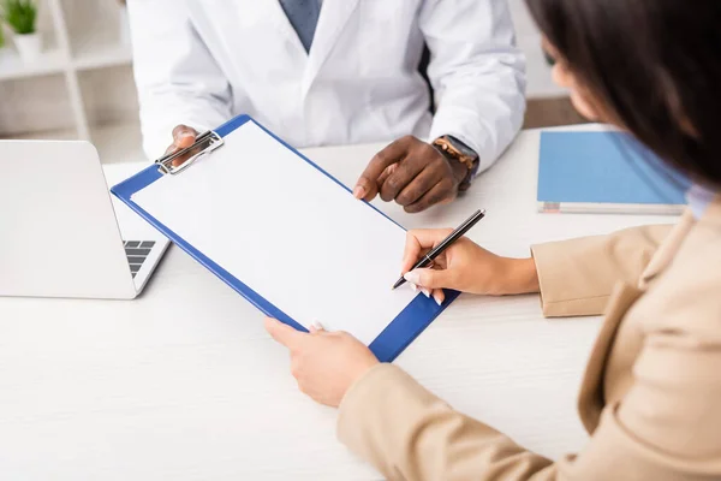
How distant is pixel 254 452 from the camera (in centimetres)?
74

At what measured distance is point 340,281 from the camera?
893 millimetres

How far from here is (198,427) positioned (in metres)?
0.78

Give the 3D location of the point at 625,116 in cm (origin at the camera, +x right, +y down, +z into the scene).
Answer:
(18, -8, 51)

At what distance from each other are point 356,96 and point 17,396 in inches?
31.9

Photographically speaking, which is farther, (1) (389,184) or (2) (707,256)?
(1) (389,184)

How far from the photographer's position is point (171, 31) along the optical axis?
1331mm

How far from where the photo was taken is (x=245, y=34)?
132cm

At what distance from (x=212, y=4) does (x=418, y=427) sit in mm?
887

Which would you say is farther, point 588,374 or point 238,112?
point 238,112

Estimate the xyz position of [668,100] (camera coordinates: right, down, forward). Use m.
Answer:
(0.19, -0.09, 0.47)

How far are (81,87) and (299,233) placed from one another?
1.81 metres

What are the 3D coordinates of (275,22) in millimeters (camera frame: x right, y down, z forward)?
(-143, -369, 1291)

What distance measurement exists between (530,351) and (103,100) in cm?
218

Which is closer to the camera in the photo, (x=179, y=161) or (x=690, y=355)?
(x=690, y=355)

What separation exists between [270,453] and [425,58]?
3.00ft

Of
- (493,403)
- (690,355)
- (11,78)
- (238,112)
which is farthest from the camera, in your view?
(11,78)

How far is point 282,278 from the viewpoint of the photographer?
0.88 m

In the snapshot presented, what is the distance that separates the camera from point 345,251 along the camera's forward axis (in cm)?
93

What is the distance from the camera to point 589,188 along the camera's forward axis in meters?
1.07

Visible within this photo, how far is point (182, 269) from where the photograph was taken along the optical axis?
1.00 meters

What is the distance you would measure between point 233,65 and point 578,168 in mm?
639

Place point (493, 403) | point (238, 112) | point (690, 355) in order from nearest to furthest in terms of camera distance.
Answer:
1. point (690, 355)
2. point (493, 403)
3. point (238, 112)
